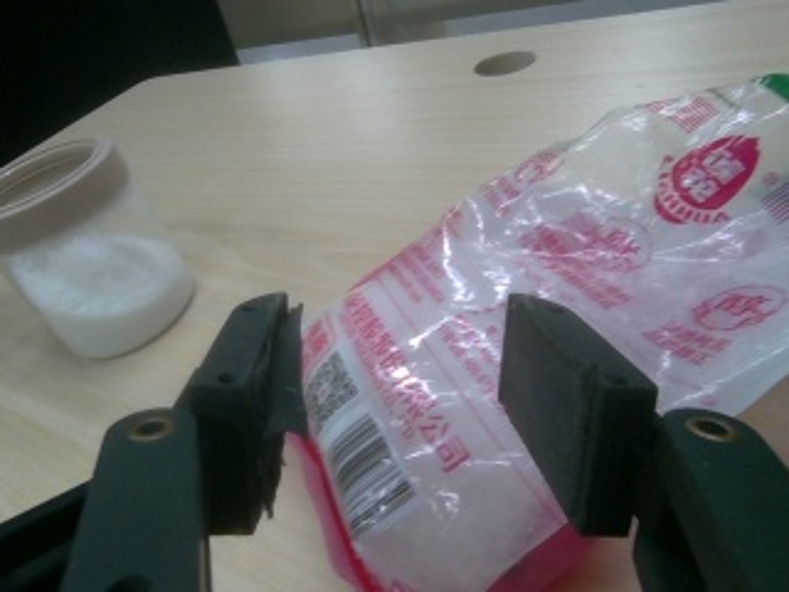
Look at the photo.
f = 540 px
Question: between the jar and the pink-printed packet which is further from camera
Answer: The jar.

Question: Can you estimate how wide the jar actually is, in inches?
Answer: Approx. 2.9 in.

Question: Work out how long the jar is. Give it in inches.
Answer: Approx. 4.5 in.

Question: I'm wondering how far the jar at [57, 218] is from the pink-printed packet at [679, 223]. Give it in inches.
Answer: Approx. 9.5 in.

